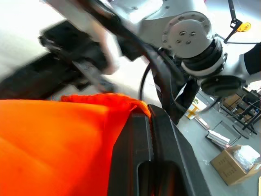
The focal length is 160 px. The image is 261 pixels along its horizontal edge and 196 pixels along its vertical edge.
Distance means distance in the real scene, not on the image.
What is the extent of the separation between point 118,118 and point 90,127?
1.8 centimetres

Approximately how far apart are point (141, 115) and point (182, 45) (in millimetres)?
164

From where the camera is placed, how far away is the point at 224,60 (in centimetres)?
24.9

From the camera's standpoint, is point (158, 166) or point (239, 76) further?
point (239, 76)

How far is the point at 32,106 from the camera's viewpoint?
0.095 metres

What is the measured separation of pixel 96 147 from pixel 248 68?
272 mm

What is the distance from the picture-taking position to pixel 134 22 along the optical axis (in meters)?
0.159

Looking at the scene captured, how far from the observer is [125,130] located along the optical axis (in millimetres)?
69

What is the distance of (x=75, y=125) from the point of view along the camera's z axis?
93 millimetres

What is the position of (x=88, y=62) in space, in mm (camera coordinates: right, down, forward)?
(-40, -35, 153)

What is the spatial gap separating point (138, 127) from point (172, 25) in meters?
0.158

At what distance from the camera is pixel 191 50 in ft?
0.708

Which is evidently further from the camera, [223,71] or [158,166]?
[223,71]

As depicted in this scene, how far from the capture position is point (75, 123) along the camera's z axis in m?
0.094

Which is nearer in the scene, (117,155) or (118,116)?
(117,155)

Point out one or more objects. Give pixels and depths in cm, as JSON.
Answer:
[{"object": "cloth", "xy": [61, 135], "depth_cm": 9.0}]

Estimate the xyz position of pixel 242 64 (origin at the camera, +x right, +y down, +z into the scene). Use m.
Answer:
(0.180, -0.054, 0.256)

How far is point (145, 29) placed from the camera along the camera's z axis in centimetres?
18.3
